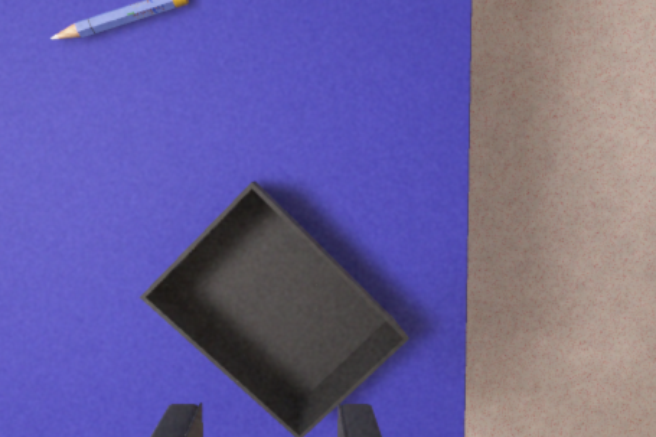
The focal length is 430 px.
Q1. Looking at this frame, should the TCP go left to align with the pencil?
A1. Yep.

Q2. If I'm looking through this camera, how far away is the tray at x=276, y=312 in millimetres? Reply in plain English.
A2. 342 millimeters or so.

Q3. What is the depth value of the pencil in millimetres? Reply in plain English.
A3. 297 millimeters.

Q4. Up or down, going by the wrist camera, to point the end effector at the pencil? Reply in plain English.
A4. I'd say up.

